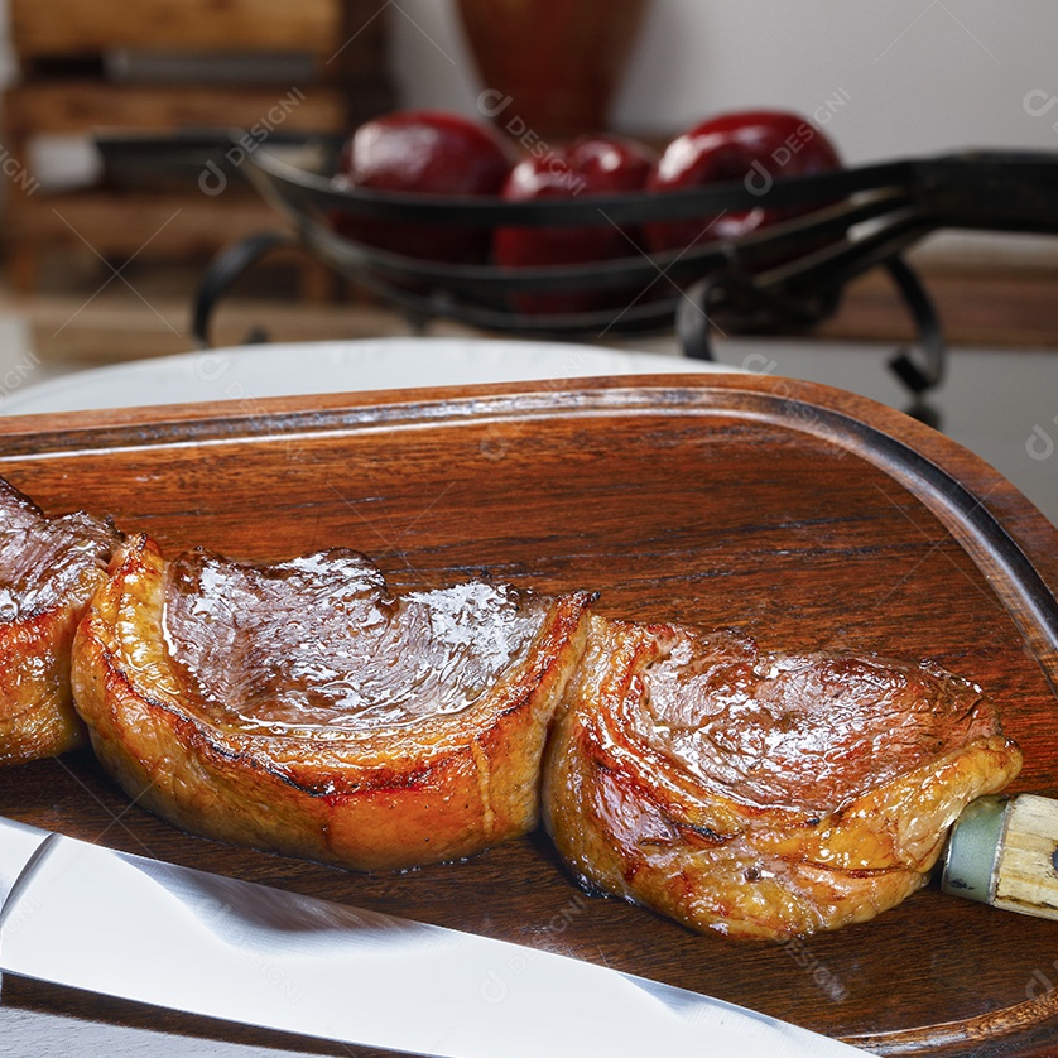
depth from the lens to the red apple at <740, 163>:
0.721 m
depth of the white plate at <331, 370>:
0.623 m
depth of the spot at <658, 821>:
0.430 m
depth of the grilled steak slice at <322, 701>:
0.449 m
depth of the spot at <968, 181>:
0.651 m
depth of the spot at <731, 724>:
0.443 m
